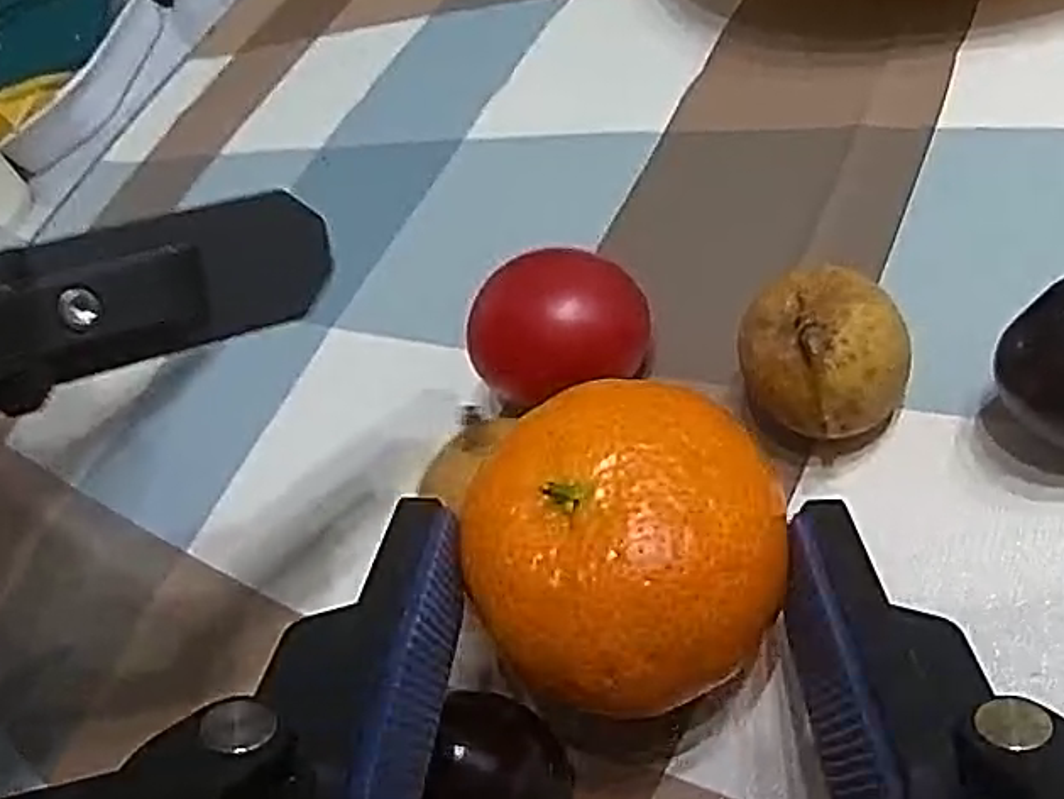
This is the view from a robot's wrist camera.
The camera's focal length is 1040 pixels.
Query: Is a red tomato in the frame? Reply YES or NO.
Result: YES
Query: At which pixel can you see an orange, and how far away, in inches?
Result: (x=626, y=545), 3.8 inches
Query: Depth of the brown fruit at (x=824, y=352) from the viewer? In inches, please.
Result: Roughly 5.2 inches
